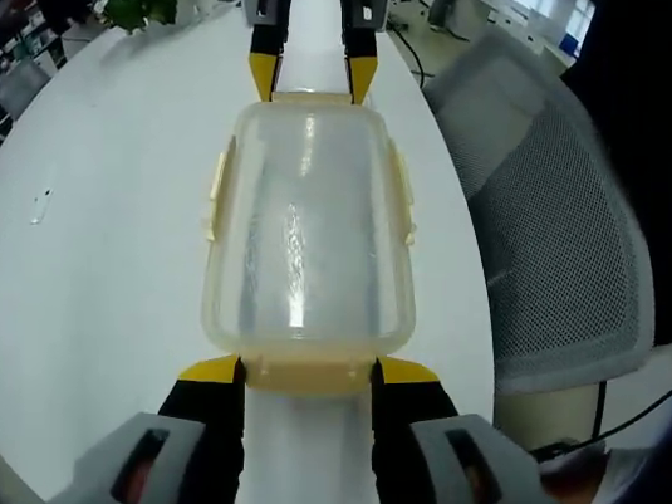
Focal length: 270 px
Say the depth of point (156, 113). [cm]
28.4

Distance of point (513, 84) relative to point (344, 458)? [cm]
44.8

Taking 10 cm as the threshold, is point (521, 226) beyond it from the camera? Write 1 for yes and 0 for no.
1

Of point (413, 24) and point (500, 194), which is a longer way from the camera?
point (413, 24)

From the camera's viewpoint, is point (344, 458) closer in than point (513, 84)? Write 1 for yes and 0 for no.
1

